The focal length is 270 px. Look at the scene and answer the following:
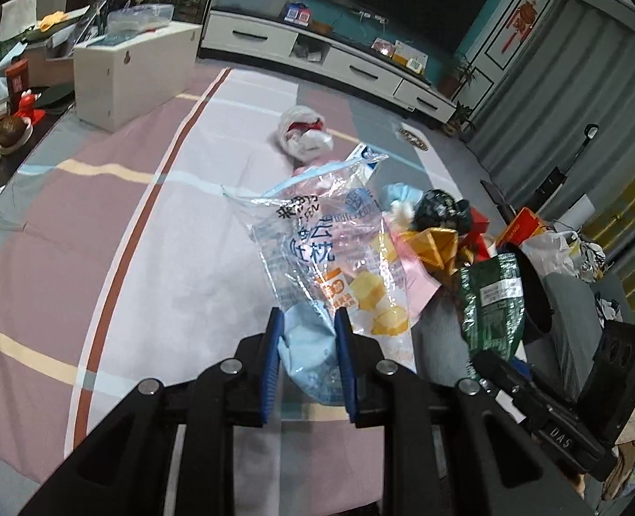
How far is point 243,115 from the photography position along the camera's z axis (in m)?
0.361

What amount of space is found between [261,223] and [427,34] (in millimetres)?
2371

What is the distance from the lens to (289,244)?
12.2cm

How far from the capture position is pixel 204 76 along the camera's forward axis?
39.6cm

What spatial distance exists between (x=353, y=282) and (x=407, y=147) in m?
0.503

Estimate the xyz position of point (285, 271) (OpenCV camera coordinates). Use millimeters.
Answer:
(-14, 6, 117)

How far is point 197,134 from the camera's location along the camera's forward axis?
0.299 metres

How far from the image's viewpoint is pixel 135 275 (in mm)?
184

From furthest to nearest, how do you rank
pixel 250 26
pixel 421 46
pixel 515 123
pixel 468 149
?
pixel 468 149, pixel 515 123, pixel 421 46, pixel 250 26

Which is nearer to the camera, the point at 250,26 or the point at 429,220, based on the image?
the point at 429,220

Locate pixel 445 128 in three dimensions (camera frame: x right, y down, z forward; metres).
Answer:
(1.217, -1.202, 2.156)

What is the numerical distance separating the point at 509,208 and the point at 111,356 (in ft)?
7.663

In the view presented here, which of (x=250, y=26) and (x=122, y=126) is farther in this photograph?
(x=250, y=26)

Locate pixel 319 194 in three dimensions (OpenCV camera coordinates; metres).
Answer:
(0.001, -0.033, 0.140)

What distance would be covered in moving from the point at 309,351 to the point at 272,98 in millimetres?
462

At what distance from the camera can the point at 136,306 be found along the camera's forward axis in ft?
0.567

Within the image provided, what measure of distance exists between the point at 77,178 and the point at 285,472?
0.335m

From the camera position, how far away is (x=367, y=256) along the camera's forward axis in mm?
126

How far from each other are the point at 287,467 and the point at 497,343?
0.175 metres

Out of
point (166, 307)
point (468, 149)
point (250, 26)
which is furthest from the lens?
point (468, 149)

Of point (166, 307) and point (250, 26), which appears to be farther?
point (250, 26)

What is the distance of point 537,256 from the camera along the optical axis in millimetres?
927

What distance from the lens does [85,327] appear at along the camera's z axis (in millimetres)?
144
